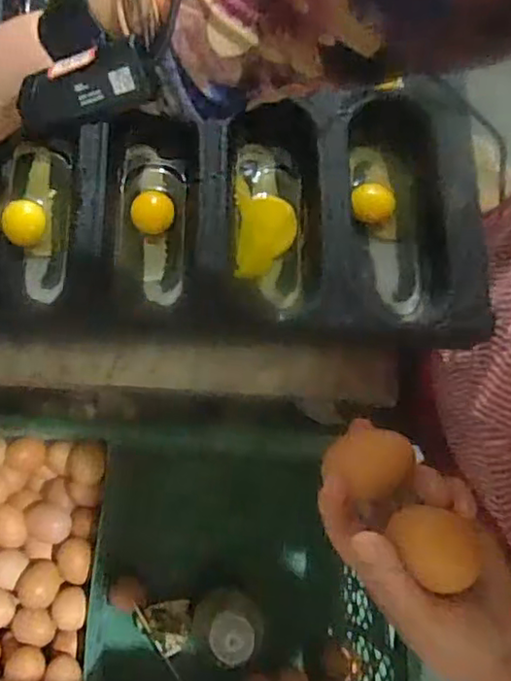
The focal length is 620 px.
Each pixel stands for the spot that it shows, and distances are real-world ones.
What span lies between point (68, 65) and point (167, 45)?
52 millimetres

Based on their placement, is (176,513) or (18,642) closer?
(18,642)

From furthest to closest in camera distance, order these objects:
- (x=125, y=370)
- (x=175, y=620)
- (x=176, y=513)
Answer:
(x=176, y=513), (x=175, y=620), (x=125, y=370)

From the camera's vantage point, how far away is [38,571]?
0.672 m

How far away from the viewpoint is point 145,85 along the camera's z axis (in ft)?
1.001

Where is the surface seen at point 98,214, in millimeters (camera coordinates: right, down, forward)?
(-126, -100, 470)

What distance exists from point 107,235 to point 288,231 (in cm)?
14.6

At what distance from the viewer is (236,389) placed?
493mm

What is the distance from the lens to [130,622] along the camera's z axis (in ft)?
2.561

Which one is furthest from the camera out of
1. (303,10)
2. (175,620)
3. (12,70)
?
(175,620)

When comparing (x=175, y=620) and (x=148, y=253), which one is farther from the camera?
(x=175, y=620)

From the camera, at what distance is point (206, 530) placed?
830 millimetres

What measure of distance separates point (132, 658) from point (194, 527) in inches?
6.83

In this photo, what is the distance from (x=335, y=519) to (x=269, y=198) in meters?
0.265

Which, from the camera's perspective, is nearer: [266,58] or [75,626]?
[266,58]

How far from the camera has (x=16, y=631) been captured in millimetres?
652

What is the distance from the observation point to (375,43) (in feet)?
0.969

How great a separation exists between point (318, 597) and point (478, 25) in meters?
0.708

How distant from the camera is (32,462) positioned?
0.681m

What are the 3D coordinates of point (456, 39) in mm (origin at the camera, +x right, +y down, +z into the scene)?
(86, -134, 282)

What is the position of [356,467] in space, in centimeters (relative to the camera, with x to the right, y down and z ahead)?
(5.5, 7.4, 37.4)

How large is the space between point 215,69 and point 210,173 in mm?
157

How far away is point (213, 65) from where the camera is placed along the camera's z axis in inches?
12.47
